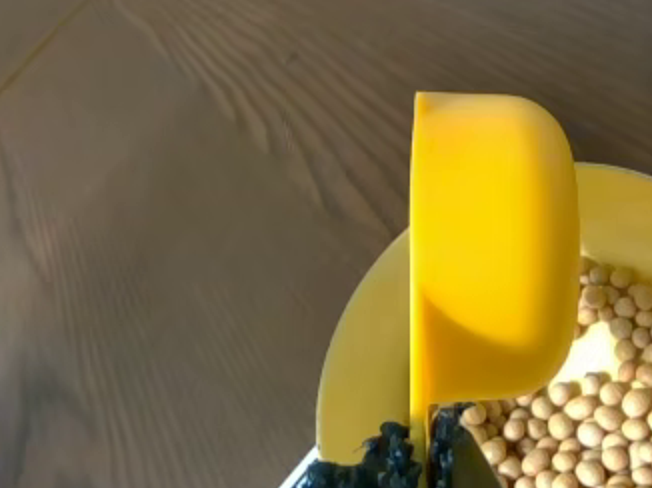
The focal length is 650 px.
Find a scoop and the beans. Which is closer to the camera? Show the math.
Scoop: at (493, 227), depth ~ 10.7 cm
Beans: at (649, 429), depth ~ 17.2 cm
Comparison: 10.7 < 17.2
Closer to the camera: scoop
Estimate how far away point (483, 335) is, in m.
0.108
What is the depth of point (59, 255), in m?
0.488
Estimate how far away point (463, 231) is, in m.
0.107
